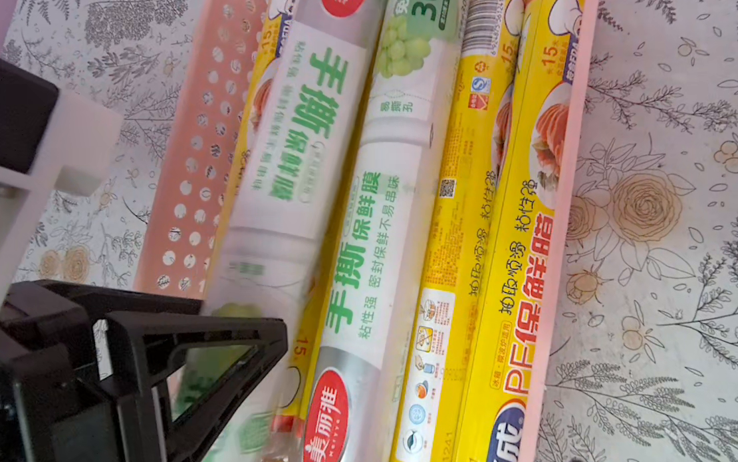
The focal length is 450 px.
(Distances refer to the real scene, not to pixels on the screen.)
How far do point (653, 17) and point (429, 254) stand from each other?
7.78 inches

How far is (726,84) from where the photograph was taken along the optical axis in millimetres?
230

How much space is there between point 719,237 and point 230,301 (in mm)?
265

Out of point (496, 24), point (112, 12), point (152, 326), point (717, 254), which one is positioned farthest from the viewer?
point (112, 12)

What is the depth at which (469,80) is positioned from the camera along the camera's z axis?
0.266 meters

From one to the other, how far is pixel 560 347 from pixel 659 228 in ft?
0.282

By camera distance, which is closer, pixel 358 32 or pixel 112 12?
pixel 358 32

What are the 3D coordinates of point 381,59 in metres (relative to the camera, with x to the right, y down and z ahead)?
(0.009, -0.091, 0.261)

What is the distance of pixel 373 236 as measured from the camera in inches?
9.48

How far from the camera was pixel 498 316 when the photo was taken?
0.759 feet

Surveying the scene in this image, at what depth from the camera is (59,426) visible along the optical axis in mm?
158

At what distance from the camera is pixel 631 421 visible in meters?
0.223

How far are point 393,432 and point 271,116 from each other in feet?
0.566

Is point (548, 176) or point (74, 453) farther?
point (548, 176)

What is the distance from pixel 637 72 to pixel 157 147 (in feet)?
1.346

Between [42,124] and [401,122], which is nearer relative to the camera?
[42,124]

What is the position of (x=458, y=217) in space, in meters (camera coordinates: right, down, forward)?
(0.053, -0.007, 0.255)

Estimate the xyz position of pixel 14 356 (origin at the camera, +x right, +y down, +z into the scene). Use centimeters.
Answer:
(-10.7, 3.7, 15.8)

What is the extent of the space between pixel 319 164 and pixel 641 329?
0.200 metres

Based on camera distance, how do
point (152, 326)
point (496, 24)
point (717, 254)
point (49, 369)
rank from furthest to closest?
1. point (496, 24)
2. point (717, 254)
3. point (152, 326)
4. point (49, 369)

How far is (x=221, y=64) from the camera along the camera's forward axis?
34.0 centimetres

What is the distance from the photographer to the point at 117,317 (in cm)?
17.5

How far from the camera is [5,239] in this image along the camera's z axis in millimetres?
168
